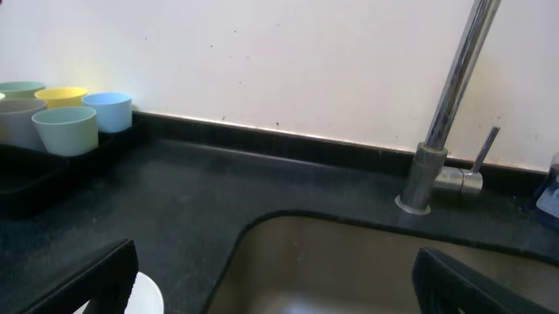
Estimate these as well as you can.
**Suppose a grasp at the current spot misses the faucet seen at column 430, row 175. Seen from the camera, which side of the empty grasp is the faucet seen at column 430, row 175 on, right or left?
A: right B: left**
A: right

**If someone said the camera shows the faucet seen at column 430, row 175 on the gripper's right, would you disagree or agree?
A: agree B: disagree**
A: agree

